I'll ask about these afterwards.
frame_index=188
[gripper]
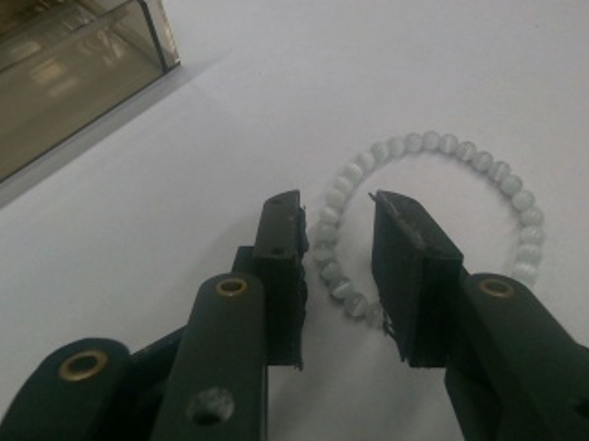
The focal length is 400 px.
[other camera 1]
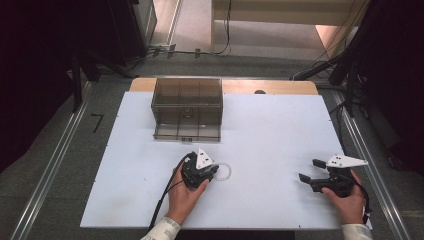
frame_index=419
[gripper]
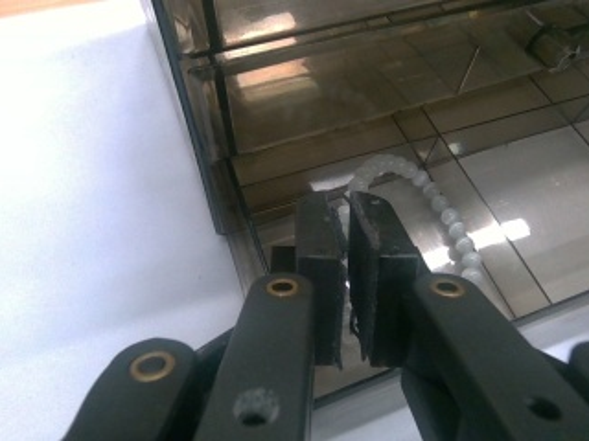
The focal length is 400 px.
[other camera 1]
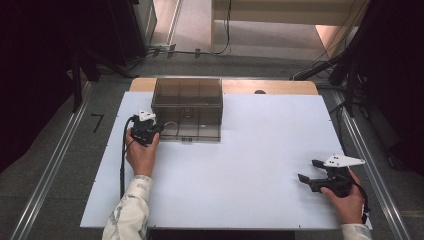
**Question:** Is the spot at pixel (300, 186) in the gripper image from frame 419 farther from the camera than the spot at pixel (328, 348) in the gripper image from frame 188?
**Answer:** Yep

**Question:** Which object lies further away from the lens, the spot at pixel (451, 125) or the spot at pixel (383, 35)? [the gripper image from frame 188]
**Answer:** spot at pixel (383, 35)

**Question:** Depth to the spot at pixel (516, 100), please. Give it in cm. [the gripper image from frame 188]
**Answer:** 14.0

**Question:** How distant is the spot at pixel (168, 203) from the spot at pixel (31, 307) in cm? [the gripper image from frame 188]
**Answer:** 4.7

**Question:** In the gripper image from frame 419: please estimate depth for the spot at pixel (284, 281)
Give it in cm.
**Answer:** 7.5

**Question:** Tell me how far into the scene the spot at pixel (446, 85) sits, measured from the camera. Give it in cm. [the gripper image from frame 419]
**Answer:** 11.8

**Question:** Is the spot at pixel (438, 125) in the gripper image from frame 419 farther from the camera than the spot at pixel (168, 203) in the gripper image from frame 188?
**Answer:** Yep

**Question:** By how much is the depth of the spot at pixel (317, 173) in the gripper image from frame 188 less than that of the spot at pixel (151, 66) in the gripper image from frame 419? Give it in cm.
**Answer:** 6.0

